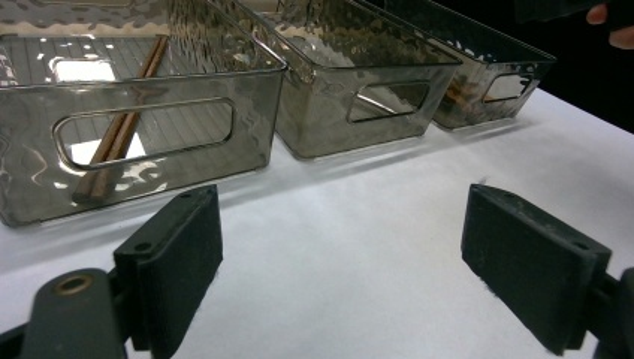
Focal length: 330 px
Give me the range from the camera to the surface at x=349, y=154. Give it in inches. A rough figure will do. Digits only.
11
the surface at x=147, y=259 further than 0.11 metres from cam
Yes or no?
no
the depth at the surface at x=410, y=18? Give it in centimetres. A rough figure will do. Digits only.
52
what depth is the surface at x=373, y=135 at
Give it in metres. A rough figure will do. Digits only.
0.28
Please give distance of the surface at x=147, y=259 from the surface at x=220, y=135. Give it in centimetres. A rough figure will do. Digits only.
20
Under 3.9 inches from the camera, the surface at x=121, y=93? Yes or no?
no
